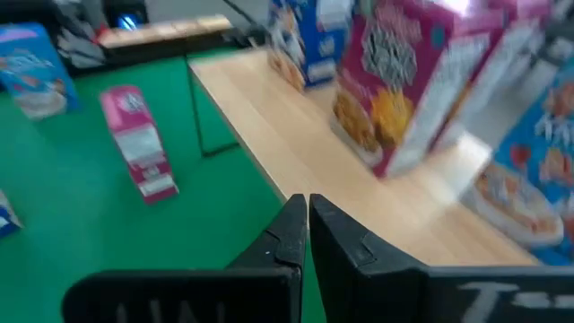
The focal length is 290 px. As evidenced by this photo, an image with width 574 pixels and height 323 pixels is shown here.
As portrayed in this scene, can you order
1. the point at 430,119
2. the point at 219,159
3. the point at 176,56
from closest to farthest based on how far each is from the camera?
the point at 430,119
the point at 219,159
the point at 176,56

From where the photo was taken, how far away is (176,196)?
380 millimetres

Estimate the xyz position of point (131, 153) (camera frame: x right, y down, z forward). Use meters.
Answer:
(-0.161, -0.007, 0.303)

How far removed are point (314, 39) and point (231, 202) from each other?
0.224m

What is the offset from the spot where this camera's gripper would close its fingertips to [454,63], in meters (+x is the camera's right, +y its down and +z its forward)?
(0.087, -0.074, 0.058)

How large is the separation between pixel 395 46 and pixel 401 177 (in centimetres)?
10.9

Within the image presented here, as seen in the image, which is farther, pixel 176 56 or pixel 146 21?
pixel 146 21

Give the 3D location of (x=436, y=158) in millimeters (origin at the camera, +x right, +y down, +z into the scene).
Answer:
(135, -2, 261)

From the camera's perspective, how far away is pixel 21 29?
16.04 inches

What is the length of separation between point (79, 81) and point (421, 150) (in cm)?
59.7

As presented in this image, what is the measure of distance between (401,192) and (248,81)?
18.9 cm

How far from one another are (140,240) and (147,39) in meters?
0.509

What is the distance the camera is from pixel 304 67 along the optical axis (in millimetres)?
284

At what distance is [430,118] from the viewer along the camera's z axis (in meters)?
0.198

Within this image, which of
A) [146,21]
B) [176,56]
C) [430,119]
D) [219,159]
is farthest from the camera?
[146,21]

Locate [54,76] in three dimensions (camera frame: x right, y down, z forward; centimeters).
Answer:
(-35.0, -12.6, 43.8)

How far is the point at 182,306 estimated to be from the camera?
0.035 m

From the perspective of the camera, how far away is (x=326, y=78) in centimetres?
31.0

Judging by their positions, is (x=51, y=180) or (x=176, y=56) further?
(x=176, y=56)

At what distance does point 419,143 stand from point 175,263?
27.3 cm

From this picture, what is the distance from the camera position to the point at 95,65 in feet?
1.818

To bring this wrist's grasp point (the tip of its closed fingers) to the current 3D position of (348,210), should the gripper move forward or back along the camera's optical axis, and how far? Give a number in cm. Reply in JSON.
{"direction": "forward", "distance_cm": 10.4}

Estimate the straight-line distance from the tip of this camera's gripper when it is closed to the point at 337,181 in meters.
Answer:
0.126

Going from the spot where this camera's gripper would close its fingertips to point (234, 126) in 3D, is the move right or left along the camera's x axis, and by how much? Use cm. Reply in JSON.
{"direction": "left", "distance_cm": 5.6}

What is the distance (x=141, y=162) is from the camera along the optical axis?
31.7 centimetres

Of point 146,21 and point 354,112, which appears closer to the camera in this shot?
point 354,112

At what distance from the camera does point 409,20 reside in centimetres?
16.4
